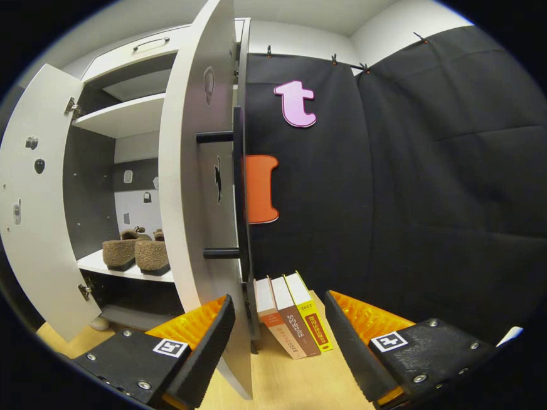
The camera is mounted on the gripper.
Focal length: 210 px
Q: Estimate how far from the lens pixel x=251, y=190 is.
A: 0.828m
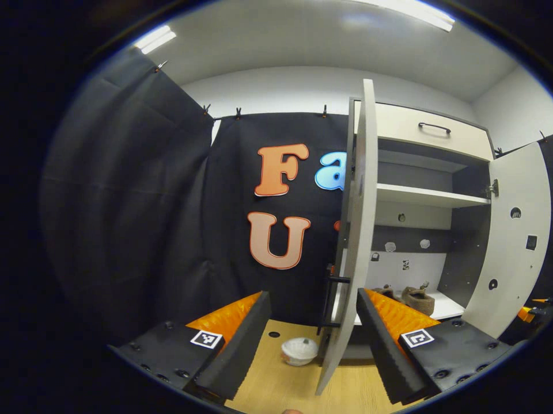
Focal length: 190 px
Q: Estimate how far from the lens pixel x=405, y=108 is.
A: 0.376m
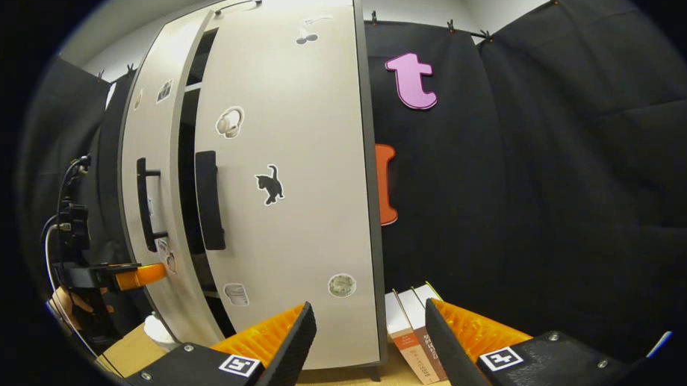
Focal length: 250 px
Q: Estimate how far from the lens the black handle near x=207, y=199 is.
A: 0.254m
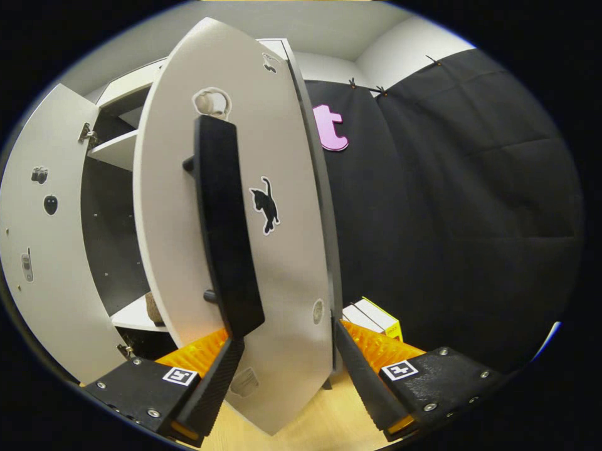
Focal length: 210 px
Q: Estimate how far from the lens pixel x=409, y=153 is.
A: 0.896m
